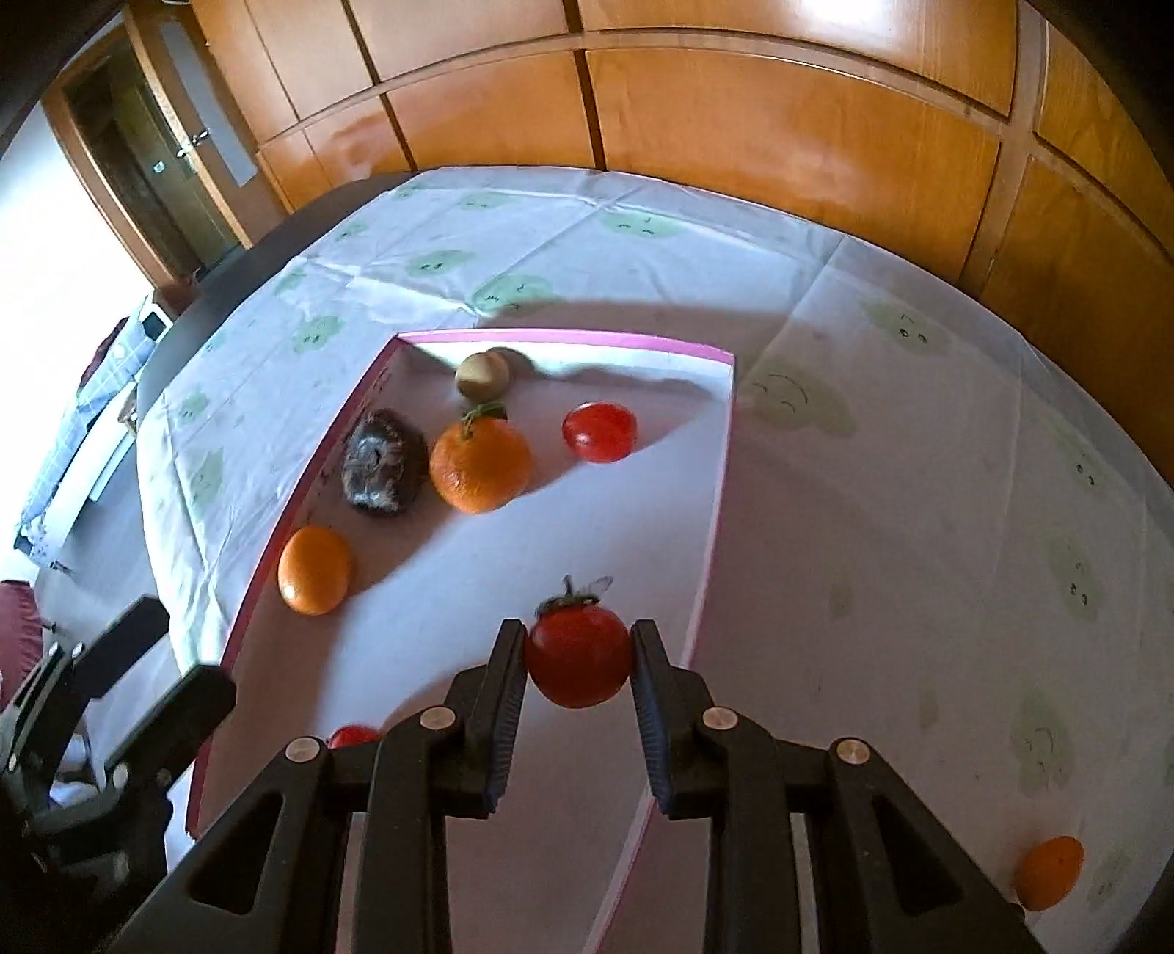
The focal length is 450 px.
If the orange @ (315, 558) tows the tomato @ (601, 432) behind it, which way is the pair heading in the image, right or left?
left

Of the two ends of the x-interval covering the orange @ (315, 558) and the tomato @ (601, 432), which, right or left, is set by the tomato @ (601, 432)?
right

